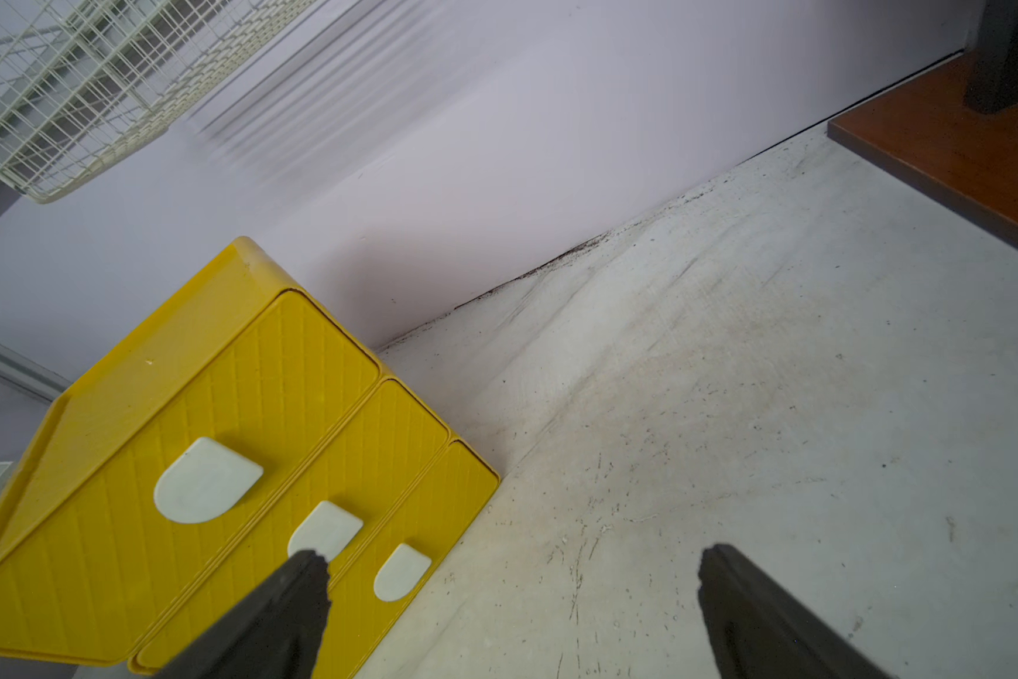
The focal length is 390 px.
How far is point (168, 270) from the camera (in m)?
0.49
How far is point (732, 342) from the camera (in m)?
0.32
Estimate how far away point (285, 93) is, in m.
0.37
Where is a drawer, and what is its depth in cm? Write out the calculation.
Position in the image: (109, 560)
Edges: (113, 454), (222, 554)
Size in pixels = √((222 - 113)² + (554 - 454)²) = 148 px
Real size ≈ 6.9 cm
Depth = focal length × real size / size in pixels = 390 × 6.9 / 148 = 18.2 cm
